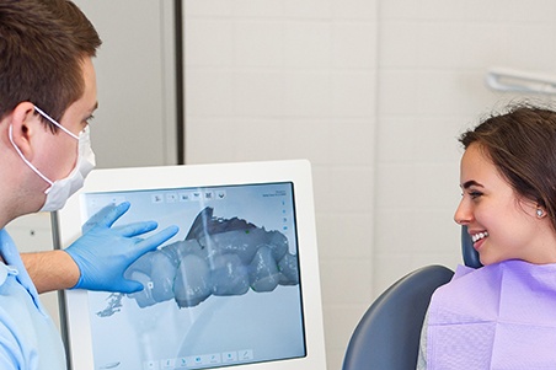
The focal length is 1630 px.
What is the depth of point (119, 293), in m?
2.709
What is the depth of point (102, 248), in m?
2.642
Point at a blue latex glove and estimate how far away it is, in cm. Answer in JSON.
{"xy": [113, 250], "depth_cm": 264.5}
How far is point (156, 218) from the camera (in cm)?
273.2
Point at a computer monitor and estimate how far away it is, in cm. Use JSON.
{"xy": [201, 285], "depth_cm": 277.4}
